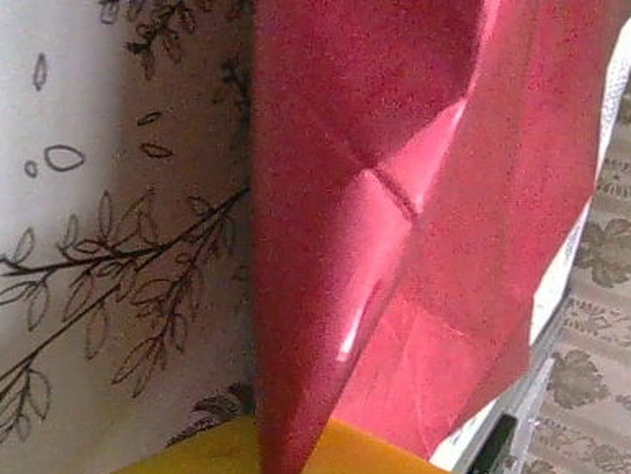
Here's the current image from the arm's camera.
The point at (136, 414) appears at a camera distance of 9.1 centimeters.
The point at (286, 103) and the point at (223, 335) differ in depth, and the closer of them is the point at (286, 103).
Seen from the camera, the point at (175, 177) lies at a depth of 8.2 centimeters.
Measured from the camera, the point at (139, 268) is 8.2 centimeters away.
